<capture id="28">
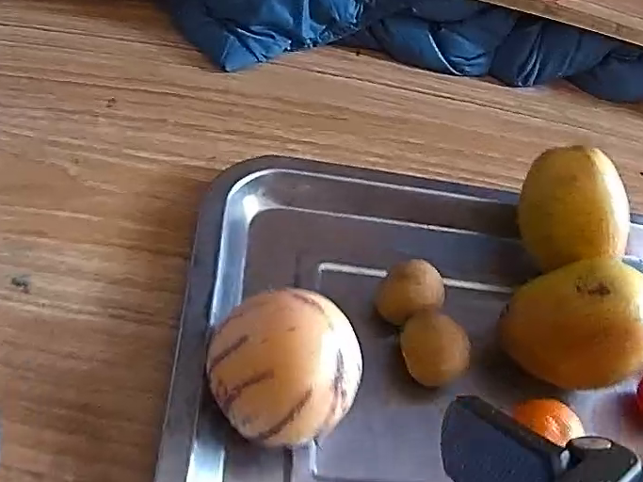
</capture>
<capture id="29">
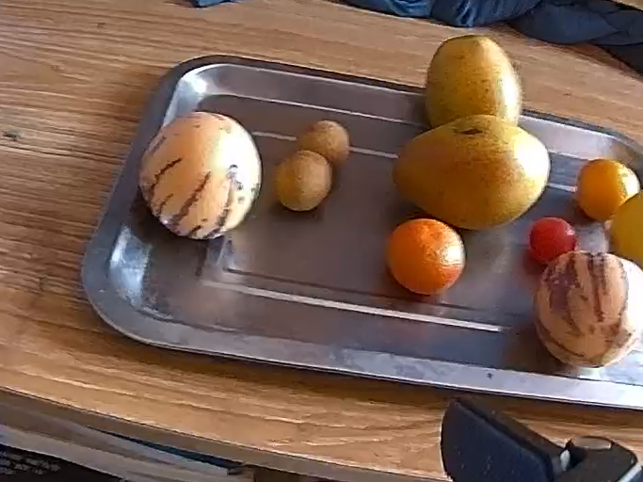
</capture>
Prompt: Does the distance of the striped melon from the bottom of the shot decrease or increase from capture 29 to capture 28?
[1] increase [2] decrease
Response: [2]

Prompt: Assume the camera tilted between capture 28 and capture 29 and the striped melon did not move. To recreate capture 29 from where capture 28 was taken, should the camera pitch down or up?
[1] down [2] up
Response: [1]

